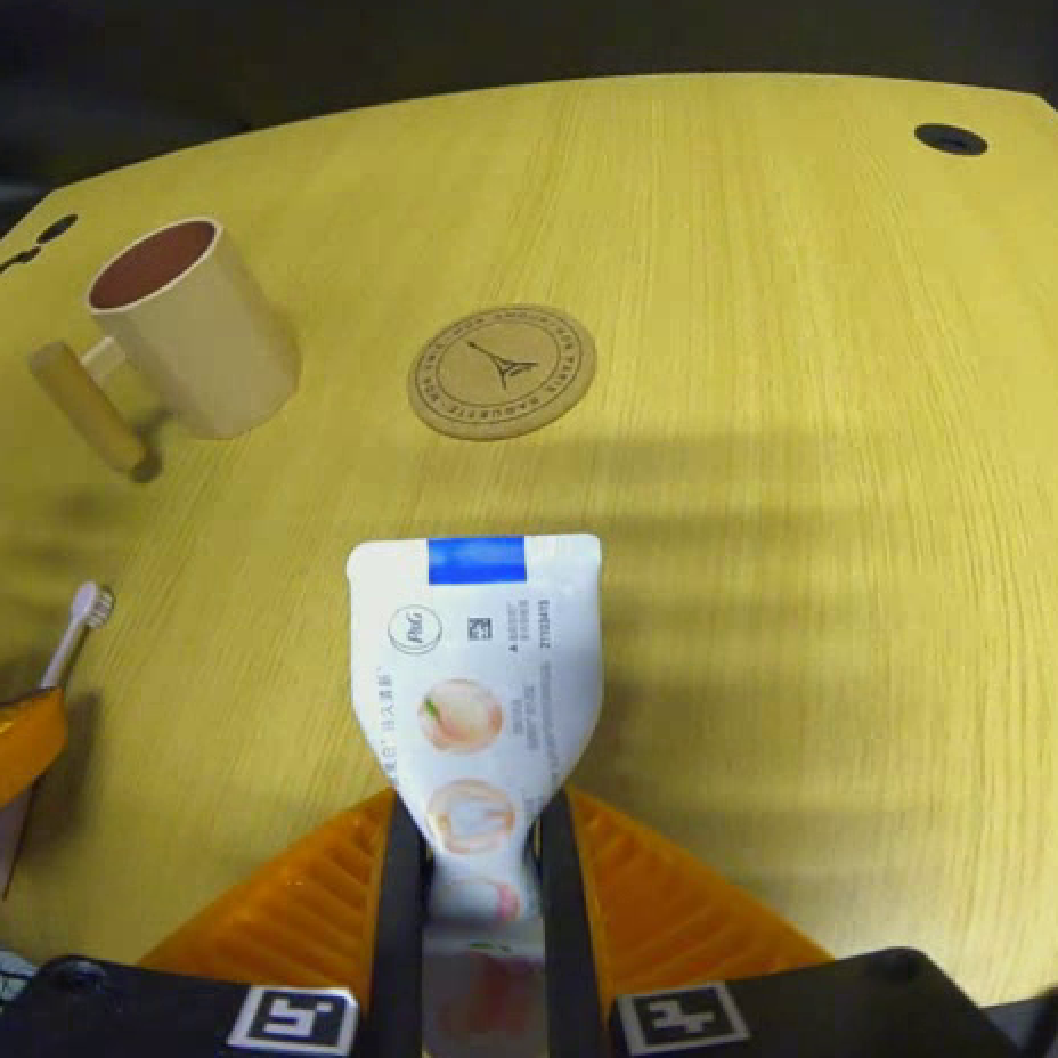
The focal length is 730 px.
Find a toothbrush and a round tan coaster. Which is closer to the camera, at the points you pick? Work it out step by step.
Toothbrush: pixel (90, 616), depth ≈ 31.1 cm
Round tan coaster: pixel (505, 365), depth ≈ 35.5 cm
Compare the depths: 31.1 < 35.5
Closer to the camera: toothbrush
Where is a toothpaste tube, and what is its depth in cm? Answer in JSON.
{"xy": [475, 609], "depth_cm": 13.1}
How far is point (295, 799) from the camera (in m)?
0.245
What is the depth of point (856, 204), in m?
0.369
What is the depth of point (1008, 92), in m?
0.423
